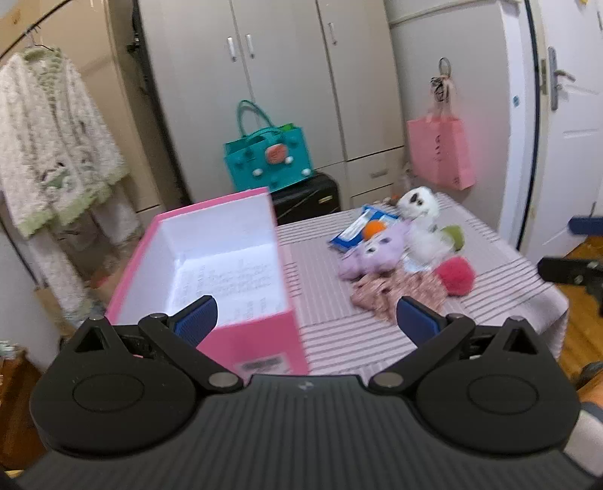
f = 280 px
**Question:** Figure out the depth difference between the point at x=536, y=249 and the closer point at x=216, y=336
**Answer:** 0.667 m

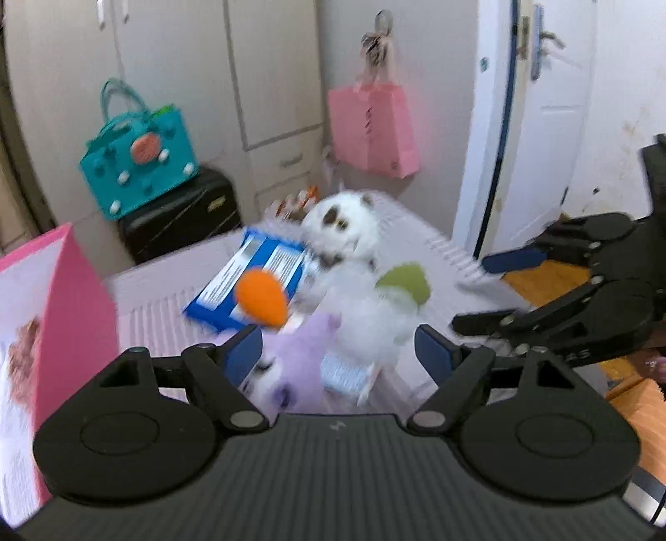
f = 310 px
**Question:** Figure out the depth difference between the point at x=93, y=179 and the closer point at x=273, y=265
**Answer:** 0.265 m

